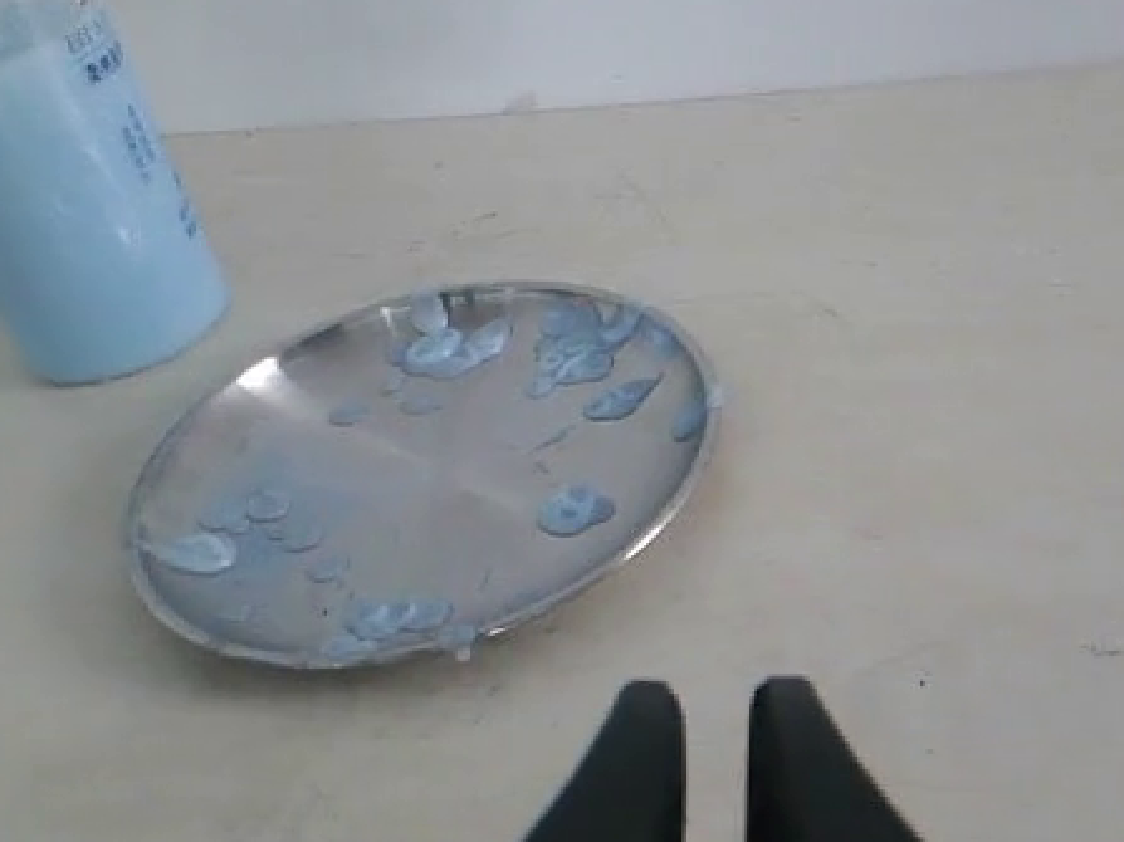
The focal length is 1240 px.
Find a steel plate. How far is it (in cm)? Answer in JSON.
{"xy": [426, 468], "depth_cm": 43.2}
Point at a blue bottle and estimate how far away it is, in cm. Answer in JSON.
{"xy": [64, 159], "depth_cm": 45.7}
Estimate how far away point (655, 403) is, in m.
0.438
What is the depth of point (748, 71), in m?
0.649
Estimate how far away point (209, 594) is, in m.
0.388
